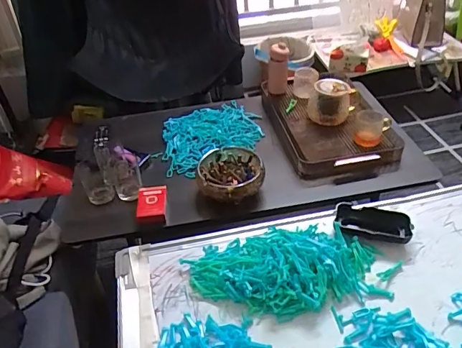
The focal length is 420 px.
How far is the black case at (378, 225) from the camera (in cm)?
62.0
